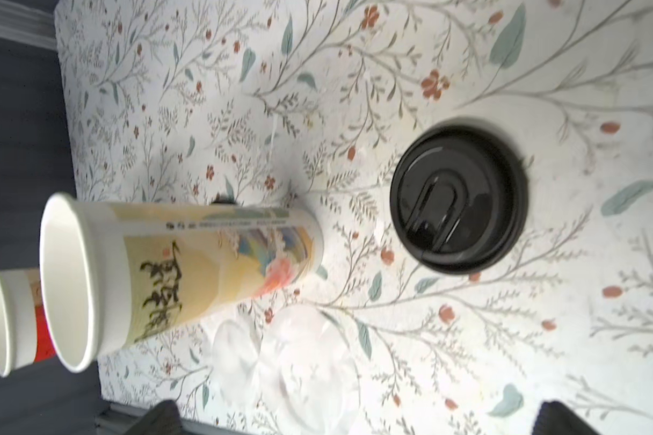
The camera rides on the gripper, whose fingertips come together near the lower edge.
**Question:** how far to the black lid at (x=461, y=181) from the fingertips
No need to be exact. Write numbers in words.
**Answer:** one hundred fifty-two millimetres

